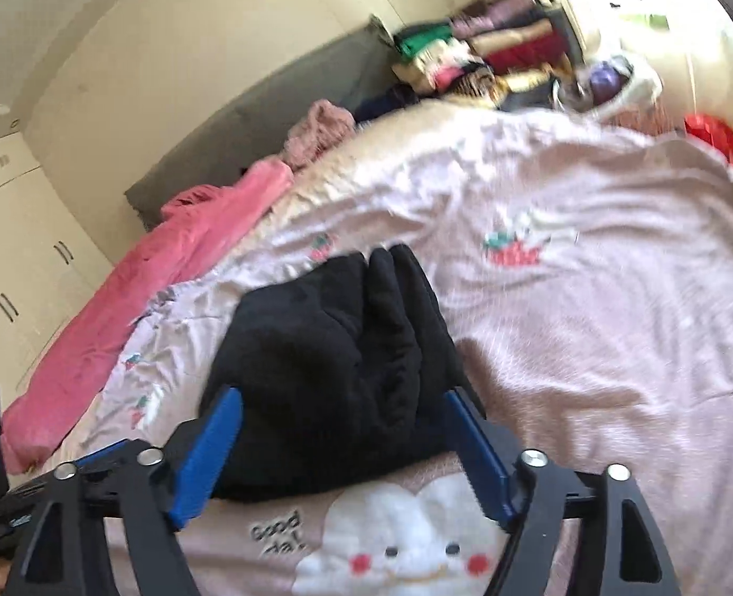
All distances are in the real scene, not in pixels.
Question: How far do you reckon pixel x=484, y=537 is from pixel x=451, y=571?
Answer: I'd say 25mm.

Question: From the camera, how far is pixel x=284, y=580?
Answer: Pixel x=284, y=580 sits about 142mm away.

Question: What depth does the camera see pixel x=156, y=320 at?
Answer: Looks like 754mm.

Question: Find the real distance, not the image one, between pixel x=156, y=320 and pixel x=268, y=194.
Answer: Straight line: 583mm.

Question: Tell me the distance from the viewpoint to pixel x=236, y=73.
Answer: Looks like 1697mm.

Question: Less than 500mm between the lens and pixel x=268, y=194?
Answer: no

